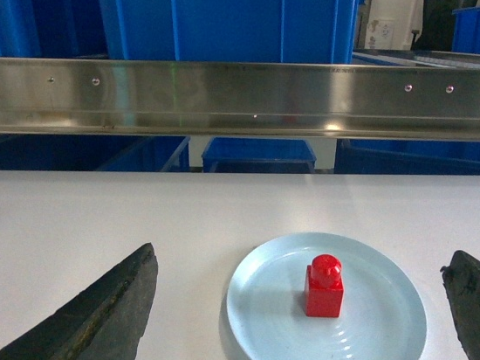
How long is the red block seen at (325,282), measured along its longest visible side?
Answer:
about 0.059 m
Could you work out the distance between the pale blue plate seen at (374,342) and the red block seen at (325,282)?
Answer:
about 0.067 m
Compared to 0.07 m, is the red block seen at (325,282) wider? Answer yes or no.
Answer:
no
